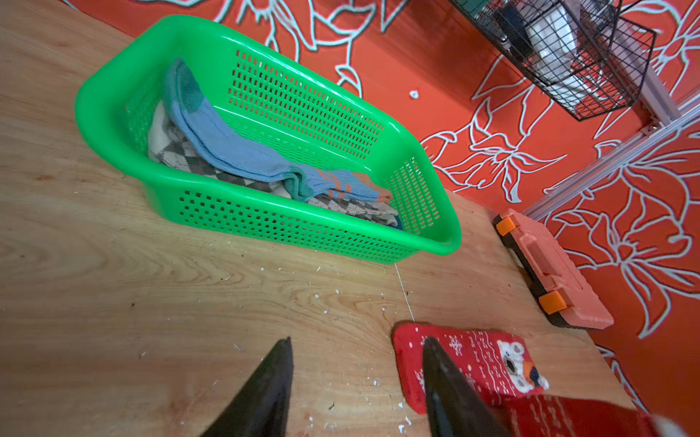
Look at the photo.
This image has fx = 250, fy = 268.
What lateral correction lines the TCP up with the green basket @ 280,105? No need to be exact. 11 cm to the left, more or less.
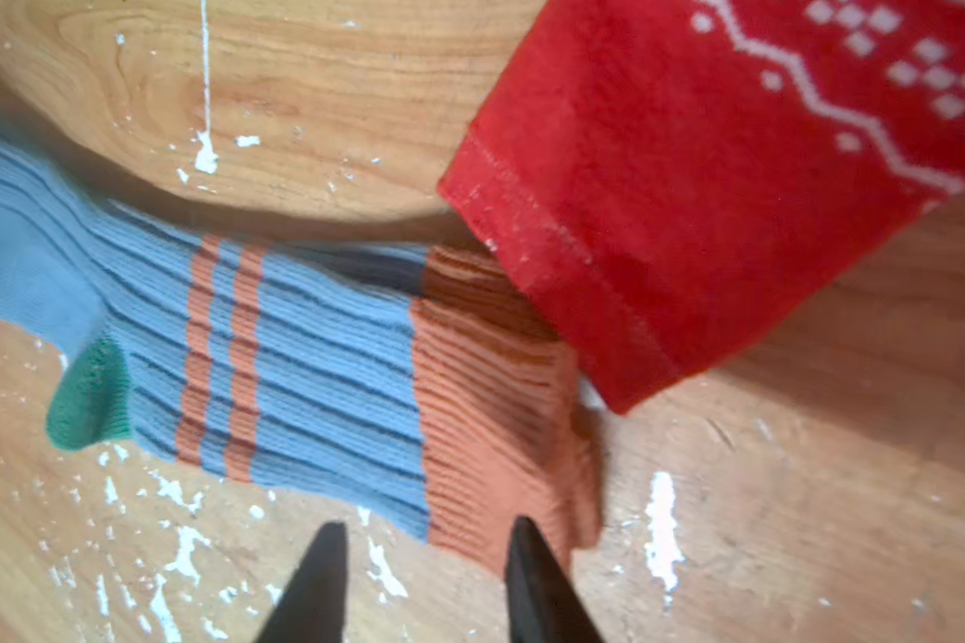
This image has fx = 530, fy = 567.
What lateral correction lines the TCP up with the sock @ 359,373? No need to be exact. 2 cm to the left, more or less.
